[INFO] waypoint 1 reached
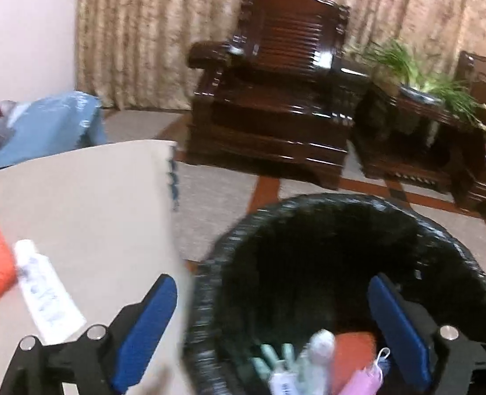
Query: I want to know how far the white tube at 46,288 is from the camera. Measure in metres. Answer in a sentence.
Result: The white tube at 46,288 lies at roughly 0.2 m from the camera.
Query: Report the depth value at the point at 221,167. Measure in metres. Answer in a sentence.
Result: The point at 221,167 has a depth from the camera of 1.4 m.
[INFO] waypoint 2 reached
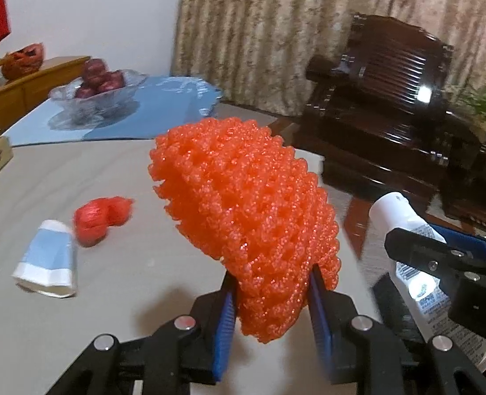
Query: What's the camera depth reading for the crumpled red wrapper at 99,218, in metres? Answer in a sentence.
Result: In camera coordinates, the crumpled red wrapper at 99,218 has a depth of 0.3 m.
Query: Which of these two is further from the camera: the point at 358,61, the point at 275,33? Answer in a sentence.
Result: Comparing the point at 358,61 with the point at 275,33, the object at greater depth is the point at 275,33.
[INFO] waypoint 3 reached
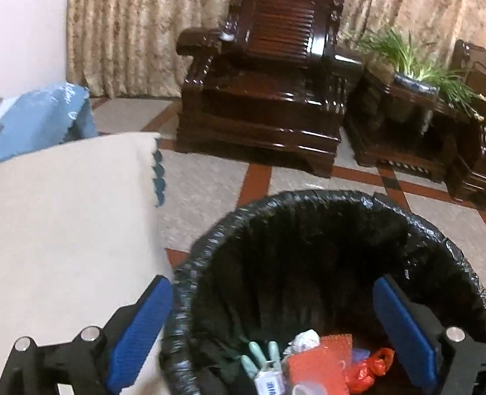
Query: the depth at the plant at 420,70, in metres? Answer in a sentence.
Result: The image puts the plant at 420,70 at a depth of 1.2 m.
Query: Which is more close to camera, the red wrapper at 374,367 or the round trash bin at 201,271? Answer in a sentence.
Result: Of the red wrapper at 374,367 and the round trash bin at 201,271, the one in front from the camera's view is the round trash bin.
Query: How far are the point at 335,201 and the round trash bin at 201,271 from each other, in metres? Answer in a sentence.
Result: The point at 335,201 and the round trash bin at 201,271 are 0.2 m apart.
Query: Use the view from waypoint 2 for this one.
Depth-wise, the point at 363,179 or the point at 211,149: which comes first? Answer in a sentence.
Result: When the point at 363,179 and the point at 211,149 are compared by distance to the camera, the closer is the point at 211,149.
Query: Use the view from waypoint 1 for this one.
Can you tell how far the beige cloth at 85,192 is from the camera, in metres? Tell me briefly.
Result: The depth of the beige cloth at 85,192 is 0.4 m.
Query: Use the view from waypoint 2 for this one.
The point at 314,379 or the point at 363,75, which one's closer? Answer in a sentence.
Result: In the depth comparison of the point at 363,75 and the point at 314,379, the closer one is the point at 314,379.
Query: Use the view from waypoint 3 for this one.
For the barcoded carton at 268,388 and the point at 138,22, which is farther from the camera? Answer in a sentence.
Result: Between the barcoded carton at 268,388 and the point at 138,22, the more distant from the lens is the point at 138,22.
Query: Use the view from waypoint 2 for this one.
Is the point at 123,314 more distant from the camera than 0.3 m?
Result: no
